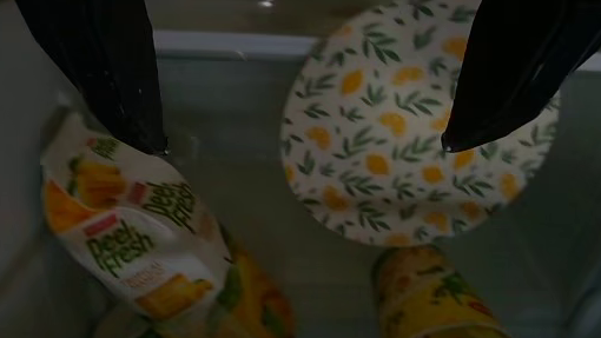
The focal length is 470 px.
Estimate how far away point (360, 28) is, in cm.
19.2
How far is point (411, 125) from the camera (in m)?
0.22
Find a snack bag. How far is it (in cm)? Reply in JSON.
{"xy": [123, 211], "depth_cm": 18.6}
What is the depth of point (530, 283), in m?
0.29
